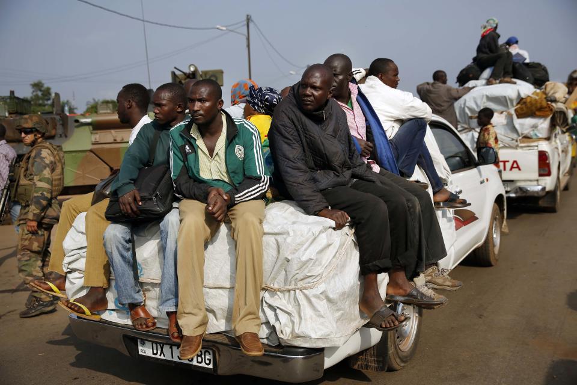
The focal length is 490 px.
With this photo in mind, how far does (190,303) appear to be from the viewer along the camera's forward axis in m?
2.80

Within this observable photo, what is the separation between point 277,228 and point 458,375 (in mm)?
1750

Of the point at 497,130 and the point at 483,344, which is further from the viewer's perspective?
the point at 497,130

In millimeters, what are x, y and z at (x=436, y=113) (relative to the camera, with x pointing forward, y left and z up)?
(9961, -2986, 1593)

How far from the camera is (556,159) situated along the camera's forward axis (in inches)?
360

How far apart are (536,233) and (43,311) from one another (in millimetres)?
6893

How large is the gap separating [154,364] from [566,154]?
33.6 ft

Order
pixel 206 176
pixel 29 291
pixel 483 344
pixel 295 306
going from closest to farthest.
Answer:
1. pixel 295 306
2. pixel 206 176
3. pixel 483 344
4. pixel 29 291

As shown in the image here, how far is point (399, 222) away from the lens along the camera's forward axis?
3223 mm

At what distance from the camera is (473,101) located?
369 inches

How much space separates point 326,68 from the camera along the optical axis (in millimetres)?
3365

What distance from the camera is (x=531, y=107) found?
877 cm

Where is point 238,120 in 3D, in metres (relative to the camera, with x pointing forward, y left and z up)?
(3.42, 0.35, 0.50)

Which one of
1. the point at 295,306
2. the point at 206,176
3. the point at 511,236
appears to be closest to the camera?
the point at 295,306

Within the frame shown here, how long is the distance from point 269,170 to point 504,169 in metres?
6.26

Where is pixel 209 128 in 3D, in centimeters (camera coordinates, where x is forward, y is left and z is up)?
(334, 53, 43)

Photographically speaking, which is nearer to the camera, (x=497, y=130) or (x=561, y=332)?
(x=561, y=332)

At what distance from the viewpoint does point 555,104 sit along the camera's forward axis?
29.7 ft

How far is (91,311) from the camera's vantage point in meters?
3.21

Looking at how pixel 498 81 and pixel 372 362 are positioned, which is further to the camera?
pixel 498 81

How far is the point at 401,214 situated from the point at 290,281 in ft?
3.18

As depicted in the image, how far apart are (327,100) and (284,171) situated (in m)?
0.63

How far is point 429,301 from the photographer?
3195mm
